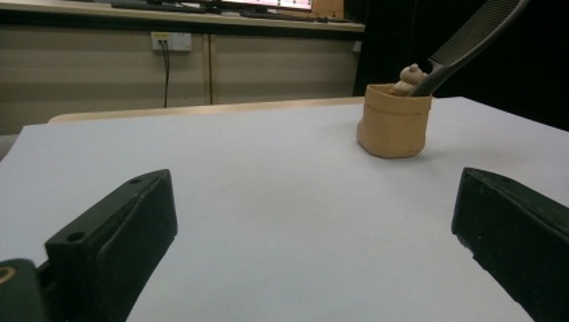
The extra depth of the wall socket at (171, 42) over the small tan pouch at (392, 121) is 971 mm.
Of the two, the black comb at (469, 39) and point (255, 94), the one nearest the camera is the black comb at (469, 39).
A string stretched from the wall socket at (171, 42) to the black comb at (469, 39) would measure 1288 mm.
